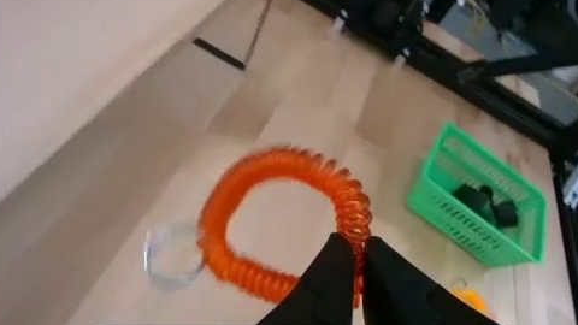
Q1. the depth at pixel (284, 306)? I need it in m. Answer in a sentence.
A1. From the viewpoint of this photo, pixel (284, 306) is 0.065m away.

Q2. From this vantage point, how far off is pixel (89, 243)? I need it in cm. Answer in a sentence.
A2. Pixel (89, 243) has a depth from the camera of 31.7cm.

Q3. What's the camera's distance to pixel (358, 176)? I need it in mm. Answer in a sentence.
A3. Measured from the camera, pixel (358, 176) is 477mm away.

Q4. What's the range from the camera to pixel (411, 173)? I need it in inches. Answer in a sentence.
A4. Relative to the camera, pixel (411, 173) sits at a depth of 20.4in.

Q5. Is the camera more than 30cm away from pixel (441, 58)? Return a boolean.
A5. True

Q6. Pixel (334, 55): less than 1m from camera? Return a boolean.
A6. True

